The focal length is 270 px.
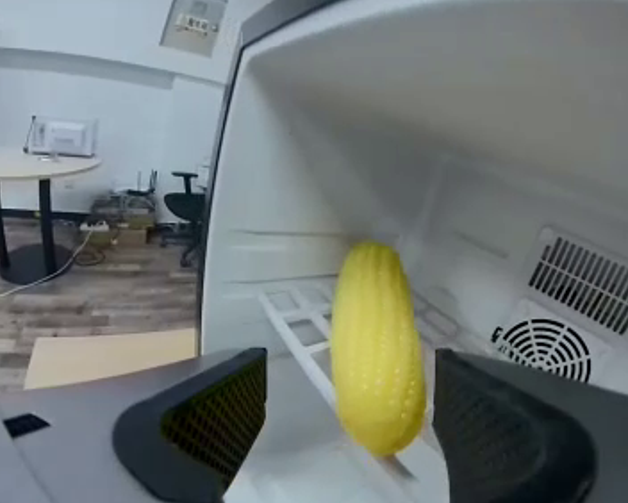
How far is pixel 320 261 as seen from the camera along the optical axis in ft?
0.764

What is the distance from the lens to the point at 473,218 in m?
0.221

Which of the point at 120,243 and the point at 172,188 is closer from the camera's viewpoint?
the point at 120,243

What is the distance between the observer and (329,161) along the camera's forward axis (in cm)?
18.6

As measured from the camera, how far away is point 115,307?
1.494m

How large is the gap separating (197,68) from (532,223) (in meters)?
2.756

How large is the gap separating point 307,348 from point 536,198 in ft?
0.681

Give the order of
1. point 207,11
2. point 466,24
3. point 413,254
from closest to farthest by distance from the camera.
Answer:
point 466,24 → point 413,254 → point 207,11

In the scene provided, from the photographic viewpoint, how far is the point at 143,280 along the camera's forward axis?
5.923 feet

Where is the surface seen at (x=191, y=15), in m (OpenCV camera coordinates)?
(-1.136, -2.007, 1.757)

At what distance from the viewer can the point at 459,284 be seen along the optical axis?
238 millimetres

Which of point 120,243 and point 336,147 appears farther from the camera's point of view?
point 120,243

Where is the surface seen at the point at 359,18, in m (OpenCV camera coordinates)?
(0.011, -0.062, 0.056)

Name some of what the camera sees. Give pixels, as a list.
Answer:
- corn (379, 352)

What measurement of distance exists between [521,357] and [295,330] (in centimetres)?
18.9

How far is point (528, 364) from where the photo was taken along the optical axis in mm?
179

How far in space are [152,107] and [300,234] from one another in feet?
8.628

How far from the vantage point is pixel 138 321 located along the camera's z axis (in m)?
1.466
